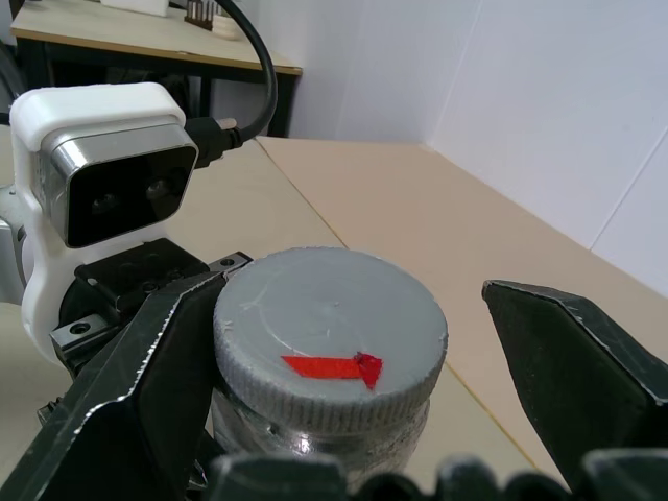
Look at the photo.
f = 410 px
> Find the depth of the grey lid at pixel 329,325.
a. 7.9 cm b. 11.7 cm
a
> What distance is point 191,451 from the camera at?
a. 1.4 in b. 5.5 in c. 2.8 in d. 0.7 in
c
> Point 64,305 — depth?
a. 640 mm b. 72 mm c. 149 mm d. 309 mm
c
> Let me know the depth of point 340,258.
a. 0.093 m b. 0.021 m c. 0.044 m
a
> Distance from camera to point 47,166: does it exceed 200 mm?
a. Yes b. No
b
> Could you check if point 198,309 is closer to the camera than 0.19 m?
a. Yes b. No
a
